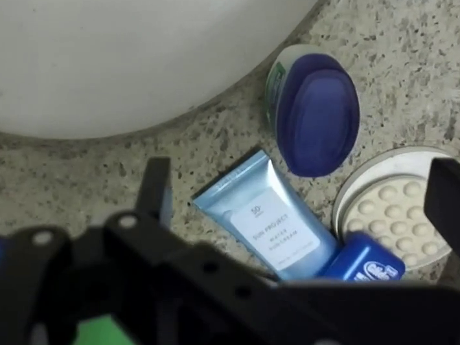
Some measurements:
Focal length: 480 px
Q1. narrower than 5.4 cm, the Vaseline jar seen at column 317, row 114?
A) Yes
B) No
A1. A)

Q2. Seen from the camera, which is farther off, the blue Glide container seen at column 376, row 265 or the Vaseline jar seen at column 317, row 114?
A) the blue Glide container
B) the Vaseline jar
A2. A)

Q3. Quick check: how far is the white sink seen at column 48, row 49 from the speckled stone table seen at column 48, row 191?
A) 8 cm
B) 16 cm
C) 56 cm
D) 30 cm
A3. A)

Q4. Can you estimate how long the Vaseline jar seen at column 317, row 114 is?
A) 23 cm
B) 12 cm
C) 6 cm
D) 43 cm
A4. C)

